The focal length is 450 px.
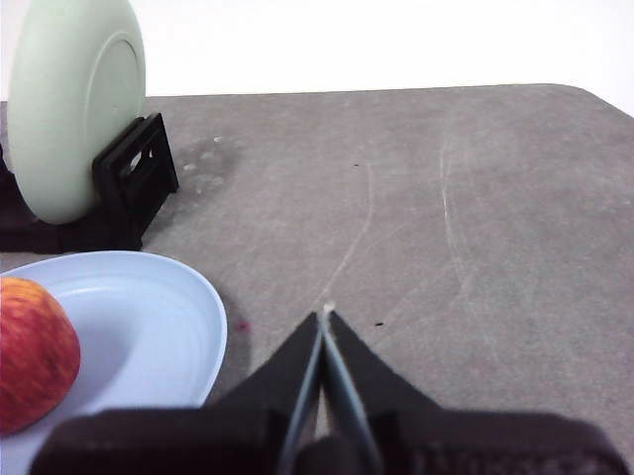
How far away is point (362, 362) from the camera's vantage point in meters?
0.096

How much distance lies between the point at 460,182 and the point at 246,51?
41.1 cm

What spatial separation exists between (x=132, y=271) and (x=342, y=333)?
0.246 metres

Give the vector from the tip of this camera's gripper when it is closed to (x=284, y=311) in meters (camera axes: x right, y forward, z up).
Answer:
(-0.027, 0.167, -0.025)

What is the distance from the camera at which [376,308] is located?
0.984 feet

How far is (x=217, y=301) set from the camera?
27.4 cm

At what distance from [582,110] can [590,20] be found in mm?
167

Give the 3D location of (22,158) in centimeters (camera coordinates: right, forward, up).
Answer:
(-18.5, 27.4, 4.8)

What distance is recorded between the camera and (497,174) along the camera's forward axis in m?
0.456

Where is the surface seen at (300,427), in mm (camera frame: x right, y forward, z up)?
(-5, 87, -37)

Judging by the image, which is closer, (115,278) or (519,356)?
(519,356)

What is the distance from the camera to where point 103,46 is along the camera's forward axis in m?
0.303

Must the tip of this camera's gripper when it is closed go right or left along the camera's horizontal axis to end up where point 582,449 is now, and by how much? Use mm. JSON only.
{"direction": "right", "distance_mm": 30}

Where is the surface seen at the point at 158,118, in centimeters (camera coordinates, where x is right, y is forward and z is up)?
(-15.2, 40.8, 10.8)

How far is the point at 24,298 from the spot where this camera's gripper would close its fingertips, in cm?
16.5

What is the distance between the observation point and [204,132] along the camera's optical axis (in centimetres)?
57.7

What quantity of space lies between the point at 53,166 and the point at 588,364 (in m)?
0.350

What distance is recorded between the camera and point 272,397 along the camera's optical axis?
8.1 centimetres

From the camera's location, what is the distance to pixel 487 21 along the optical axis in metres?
0.664

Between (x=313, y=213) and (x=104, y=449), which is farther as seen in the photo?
(x=313, y=213)

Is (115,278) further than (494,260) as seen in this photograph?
No

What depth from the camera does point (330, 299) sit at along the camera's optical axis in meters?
0.309

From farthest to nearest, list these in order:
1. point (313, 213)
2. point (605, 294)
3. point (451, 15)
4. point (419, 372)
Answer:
point (451, 15)
point (313, 213)
point (605, 294)
point (419, 372)

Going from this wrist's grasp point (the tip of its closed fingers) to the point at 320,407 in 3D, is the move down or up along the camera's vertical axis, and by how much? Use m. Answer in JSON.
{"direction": "down", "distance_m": 0.066}

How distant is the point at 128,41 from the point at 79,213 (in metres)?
0.138

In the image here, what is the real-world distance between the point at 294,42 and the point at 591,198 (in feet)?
1.534

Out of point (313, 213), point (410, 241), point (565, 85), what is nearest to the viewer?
point (410, 241)
